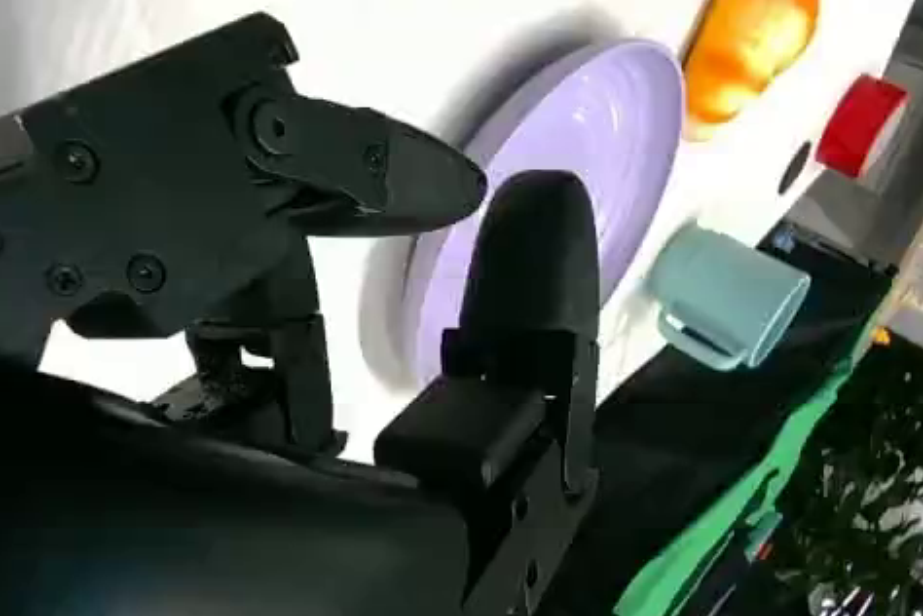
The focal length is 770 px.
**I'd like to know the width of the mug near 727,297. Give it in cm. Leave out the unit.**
10.9

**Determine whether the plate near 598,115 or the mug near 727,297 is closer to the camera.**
plate

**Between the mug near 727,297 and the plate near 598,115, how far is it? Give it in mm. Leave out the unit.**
232

